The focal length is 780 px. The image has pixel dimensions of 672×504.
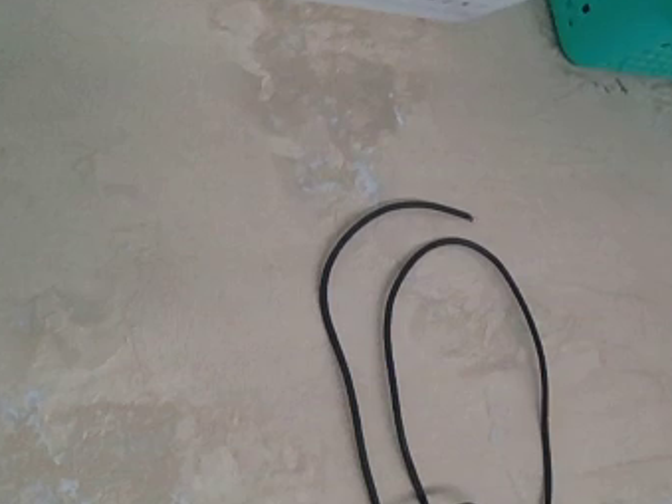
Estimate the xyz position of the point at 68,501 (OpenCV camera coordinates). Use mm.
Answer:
(-89, 84, 266)

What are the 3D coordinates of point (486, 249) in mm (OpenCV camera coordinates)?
(77, -1, 386)

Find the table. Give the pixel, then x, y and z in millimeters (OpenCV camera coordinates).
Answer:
(82, 254), at (-92, 1, 292)

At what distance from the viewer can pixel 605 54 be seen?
1.426 ft

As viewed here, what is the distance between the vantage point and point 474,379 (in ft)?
1.181

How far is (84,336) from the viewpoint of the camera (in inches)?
11.17

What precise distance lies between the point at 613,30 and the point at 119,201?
0.908ft

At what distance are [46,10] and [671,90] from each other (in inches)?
15.37

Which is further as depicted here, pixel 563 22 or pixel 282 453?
pixel 563 22

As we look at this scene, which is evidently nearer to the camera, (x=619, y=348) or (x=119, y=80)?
(x=119, y=80)

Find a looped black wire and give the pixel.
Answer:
[538,403]

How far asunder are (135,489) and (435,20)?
278 mm

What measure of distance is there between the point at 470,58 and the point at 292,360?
20.2 cm

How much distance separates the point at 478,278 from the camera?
0.379m

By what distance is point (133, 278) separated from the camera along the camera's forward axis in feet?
0.979

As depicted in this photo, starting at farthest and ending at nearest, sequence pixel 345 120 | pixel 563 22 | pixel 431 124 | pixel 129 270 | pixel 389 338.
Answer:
pixel 563 22
pixel 431 124
pixel 345 120
pixel 389 338
pixel 129 270

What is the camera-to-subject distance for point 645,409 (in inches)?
16.12

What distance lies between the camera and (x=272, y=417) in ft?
1.010

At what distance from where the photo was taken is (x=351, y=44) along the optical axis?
1.252ft
